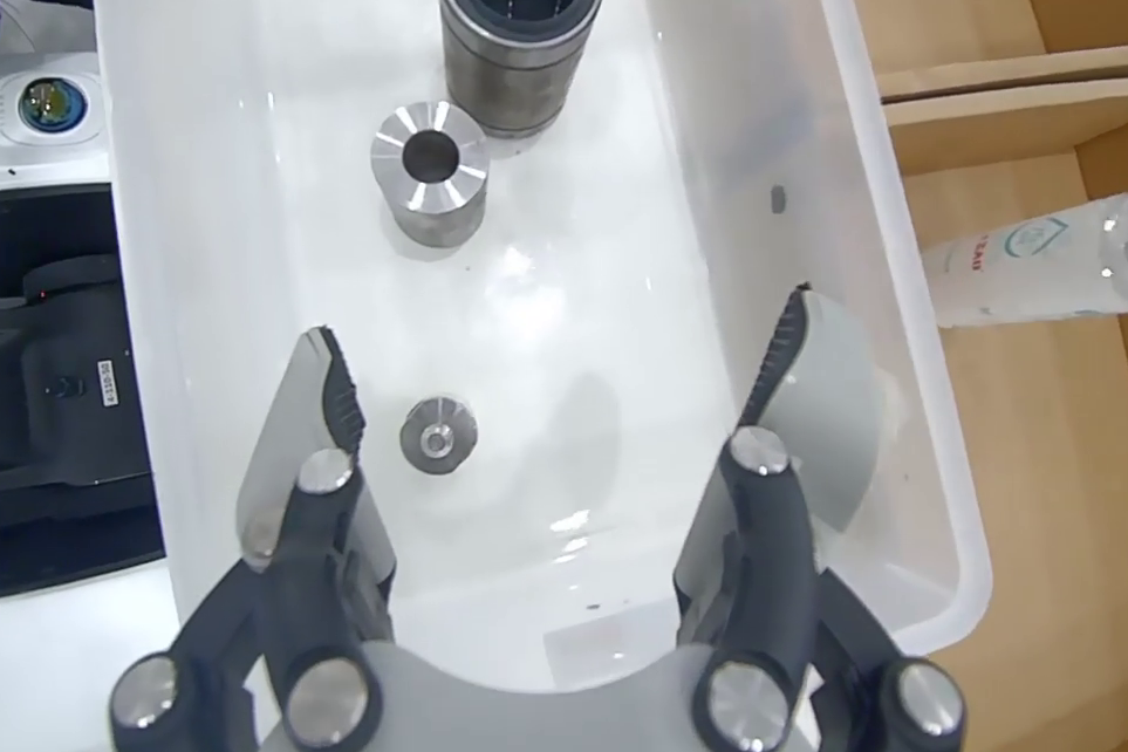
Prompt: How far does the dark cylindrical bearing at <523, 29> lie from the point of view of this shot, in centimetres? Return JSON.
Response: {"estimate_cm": 16.7}

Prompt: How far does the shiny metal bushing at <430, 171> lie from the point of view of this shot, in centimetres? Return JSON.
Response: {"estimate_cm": 19.2}

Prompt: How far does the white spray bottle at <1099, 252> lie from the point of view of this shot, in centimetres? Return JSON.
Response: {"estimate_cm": 16.8}

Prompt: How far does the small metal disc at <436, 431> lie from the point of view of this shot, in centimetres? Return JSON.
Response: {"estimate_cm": 17.6}

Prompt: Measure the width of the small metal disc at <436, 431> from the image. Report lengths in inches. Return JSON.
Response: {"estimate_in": 1.0}

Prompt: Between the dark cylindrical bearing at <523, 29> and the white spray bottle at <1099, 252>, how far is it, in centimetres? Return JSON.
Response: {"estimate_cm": 19.7}

